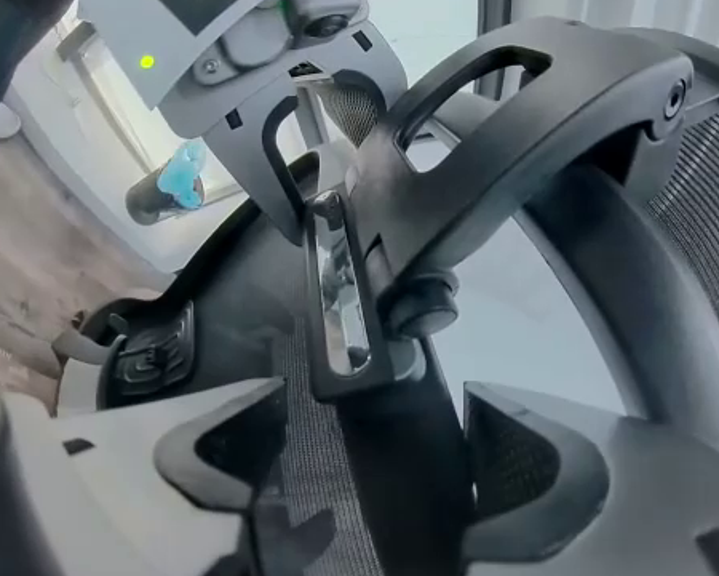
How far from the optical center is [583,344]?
4.390 feet

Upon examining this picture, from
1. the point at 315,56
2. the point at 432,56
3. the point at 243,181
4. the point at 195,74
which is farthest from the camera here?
the point at 432,56

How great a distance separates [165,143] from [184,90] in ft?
4.072

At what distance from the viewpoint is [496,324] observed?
1.554m

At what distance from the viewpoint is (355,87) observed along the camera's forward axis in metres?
0.107

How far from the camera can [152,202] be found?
30.23 inches

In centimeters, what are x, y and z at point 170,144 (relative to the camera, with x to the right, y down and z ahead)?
(-86.6, -62.6, 83.1)

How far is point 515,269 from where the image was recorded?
1.626 metres

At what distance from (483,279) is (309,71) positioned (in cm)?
192.0

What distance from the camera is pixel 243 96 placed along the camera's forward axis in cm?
8.2

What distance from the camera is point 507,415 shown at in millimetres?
72

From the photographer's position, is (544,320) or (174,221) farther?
(544,320)

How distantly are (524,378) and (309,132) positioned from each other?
1862 millimetres

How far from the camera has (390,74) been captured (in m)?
0.105

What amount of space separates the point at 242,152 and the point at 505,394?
0.162 metres

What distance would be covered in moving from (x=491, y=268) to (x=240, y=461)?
1.977 m

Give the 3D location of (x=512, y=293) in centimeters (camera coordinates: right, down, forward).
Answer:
(115.8, 5.6, 164.3)

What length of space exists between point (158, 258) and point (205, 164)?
1.623 ft

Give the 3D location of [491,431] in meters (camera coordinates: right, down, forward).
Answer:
(0.050, 0.057, 0.080)

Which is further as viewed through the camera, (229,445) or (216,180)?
(216,180)

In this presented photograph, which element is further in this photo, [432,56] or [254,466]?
[432,56]

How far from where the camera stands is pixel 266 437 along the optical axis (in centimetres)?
9.6

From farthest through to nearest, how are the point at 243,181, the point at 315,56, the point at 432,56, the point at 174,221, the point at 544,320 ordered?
1. the point at 544,320
2. the point at 174,221
3. the point at 432,56
4. the point at 243,181
5. the point at 315,56
